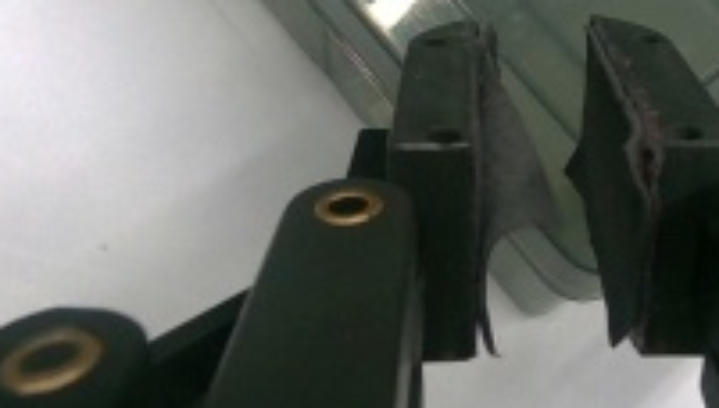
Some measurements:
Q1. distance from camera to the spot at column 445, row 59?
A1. about 9.7 cm

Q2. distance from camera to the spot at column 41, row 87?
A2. about 15.9 cm

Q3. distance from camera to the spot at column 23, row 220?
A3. about 15.0 cm

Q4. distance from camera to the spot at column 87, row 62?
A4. about 16.1 cm

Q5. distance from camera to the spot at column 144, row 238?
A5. about 15.0 cm

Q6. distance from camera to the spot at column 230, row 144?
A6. about 15.6 cm

